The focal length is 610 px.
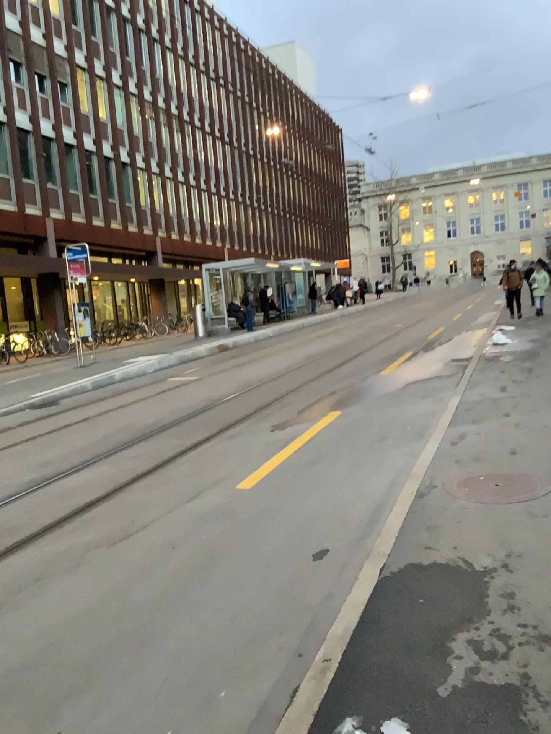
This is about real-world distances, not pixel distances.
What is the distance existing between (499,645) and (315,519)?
201 centimetres

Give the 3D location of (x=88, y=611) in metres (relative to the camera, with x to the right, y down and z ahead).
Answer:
(-1.05, 1.43, 3.48)

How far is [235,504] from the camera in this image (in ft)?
16.3

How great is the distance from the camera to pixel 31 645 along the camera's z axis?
10.4ft

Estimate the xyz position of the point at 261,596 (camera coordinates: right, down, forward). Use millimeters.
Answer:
(-73, 1330, 3424)

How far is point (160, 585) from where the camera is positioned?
12.2ft

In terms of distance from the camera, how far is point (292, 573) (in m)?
3.66

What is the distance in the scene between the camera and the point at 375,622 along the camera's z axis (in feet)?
9.43

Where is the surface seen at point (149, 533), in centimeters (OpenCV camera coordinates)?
(-93, 130, 456)

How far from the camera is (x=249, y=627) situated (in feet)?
10.2

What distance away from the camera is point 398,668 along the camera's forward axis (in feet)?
8.14

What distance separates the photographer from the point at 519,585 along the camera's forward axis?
301 centimetres

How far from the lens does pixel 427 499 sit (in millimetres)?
4359

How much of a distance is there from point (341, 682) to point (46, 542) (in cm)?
284

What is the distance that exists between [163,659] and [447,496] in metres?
2.32
